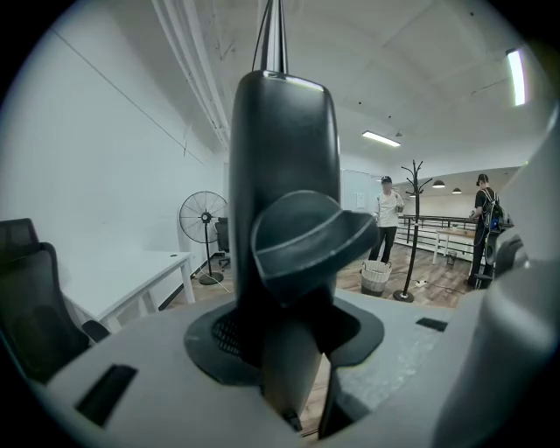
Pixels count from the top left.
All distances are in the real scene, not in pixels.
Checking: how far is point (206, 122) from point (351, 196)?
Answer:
Approx. 4.4 metres
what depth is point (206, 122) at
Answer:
Approx. 2.3 metres
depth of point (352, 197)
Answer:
Approx. 3.8 metres
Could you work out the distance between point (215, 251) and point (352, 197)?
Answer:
Approx. 4.3 metres
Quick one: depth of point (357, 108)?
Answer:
Approx. 2.4 metres
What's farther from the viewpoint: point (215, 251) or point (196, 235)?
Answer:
Point (215, 251)
